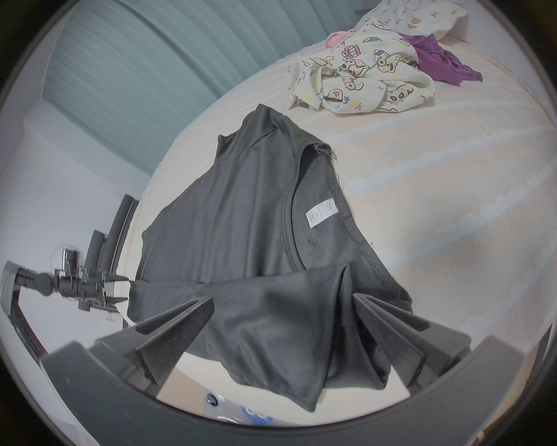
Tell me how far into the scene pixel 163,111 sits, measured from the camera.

1134 millimetres.

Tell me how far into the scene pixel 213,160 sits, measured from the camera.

342 millimetres.

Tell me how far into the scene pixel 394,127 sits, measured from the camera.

138 millimetres.

